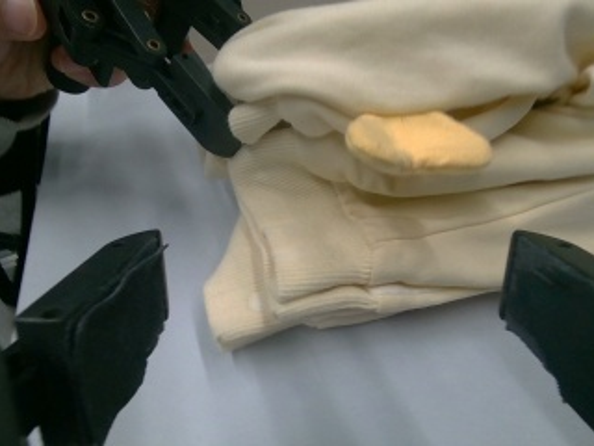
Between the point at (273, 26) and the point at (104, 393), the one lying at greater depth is the point at (273, 26).
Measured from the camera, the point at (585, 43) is 12.0cm away.
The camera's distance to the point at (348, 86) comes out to 12.6cm.
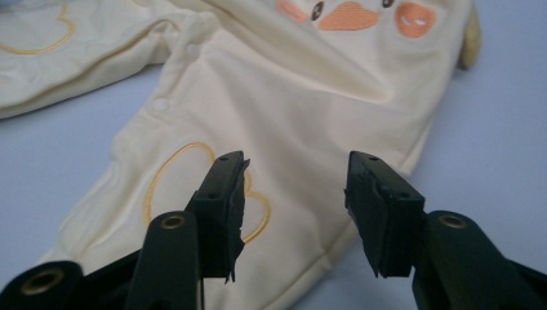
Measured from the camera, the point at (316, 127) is 16.4cm away.
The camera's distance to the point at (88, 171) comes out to 17.3cm.
